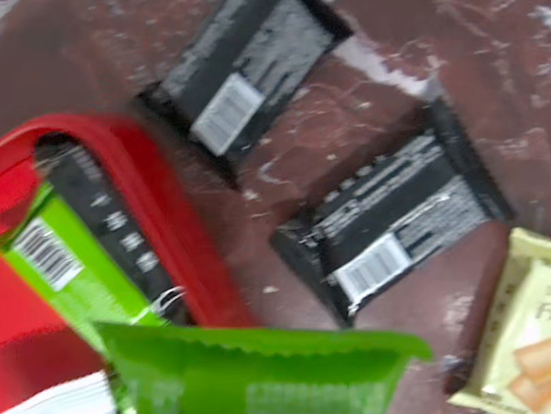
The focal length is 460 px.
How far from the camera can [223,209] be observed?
0.644ft

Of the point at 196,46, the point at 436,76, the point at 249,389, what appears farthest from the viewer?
the point at 436,76

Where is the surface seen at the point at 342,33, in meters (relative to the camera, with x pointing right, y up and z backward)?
(0.025, 0.062, -0.175)

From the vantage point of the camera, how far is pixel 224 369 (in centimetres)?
7.2

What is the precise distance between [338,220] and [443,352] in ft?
0.260

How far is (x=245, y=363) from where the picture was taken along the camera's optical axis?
0.236ft

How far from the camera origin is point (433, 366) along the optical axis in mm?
212

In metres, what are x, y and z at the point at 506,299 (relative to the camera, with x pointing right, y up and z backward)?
(0.096, -0.036, -0.199)

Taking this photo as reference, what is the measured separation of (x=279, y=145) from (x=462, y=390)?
127 mm

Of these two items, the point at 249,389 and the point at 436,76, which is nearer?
the point at 249,389

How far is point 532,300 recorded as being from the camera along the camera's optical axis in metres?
0.193

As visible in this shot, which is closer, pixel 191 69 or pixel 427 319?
pixel 191 69

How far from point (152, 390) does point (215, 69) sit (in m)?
0.125

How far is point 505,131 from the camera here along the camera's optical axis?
196mm

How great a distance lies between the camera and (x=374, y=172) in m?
0.184

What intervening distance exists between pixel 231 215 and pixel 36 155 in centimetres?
8.1

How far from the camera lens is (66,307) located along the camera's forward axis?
181 millimetres

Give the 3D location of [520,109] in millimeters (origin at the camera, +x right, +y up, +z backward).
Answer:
(100, 38, -195)

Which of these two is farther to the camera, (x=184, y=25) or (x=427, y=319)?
(x=427, y=319)

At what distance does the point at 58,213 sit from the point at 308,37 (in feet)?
0.378

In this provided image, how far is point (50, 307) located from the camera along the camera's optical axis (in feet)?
0.645

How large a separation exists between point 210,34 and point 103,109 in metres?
0.055

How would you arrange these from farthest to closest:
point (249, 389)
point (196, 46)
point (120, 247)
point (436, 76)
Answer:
point (436, 76) → point (196, 46) → point (120, 247) → point (249, 389)
